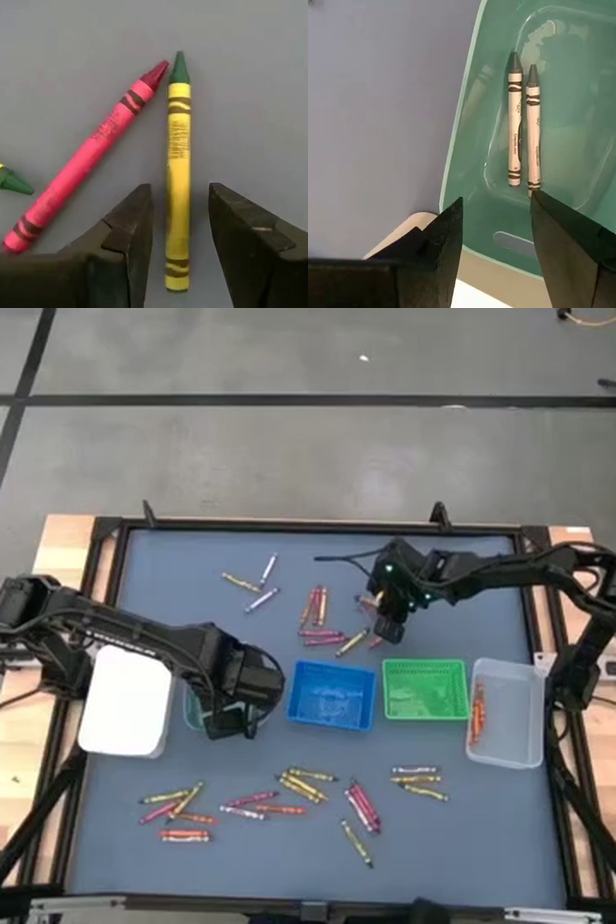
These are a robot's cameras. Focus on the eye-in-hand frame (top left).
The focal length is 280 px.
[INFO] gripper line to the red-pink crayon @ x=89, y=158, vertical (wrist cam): Up 1.8 centimeters.
